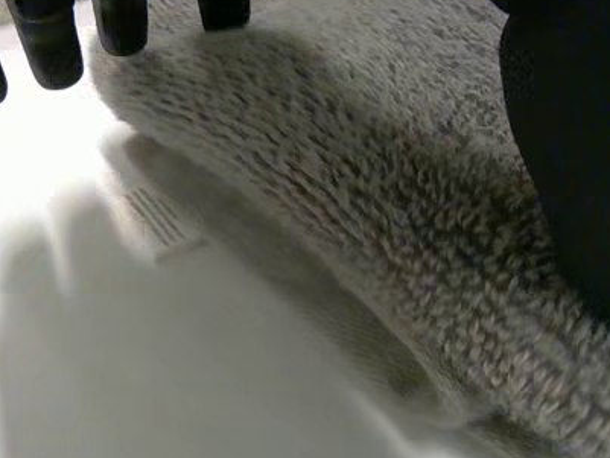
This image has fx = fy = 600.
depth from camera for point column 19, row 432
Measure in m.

0.232

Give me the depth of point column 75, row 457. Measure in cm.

22.4

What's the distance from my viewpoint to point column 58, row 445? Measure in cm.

22.8

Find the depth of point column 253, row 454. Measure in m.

0.225

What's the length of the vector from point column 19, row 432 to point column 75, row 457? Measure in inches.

1.2

